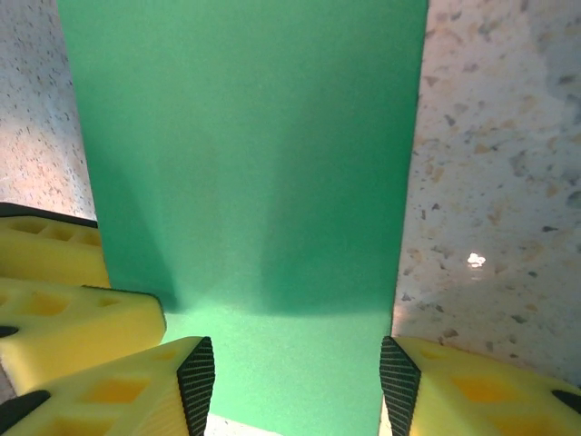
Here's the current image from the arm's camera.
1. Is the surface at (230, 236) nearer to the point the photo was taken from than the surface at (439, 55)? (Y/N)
N
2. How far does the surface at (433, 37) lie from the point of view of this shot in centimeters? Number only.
6.4
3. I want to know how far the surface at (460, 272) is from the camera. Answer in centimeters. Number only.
7.7
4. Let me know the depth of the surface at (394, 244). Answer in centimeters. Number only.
8.4
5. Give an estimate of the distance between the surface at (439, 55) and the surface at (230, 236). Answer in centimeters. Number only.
6.8
